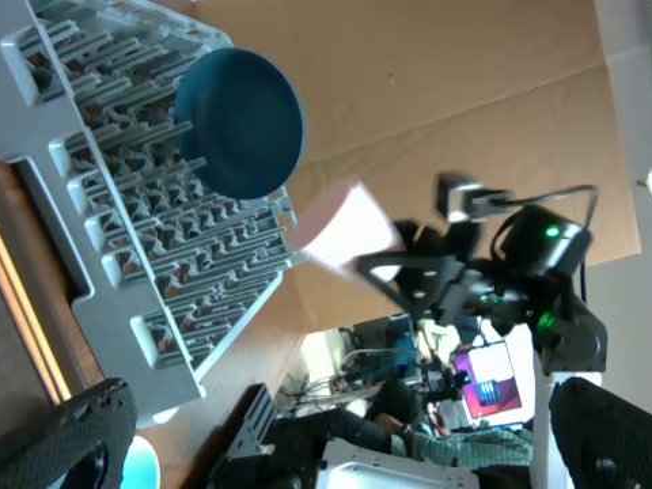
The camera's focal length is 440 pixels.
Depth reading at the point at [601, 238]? 929 mm
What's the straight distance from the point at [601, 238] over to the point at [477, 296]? 676 mm
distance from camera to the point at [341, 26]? 927 mm
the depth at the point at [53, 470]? 71 mm
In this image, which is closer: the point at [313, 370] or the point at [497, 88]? The point at [497, 88]
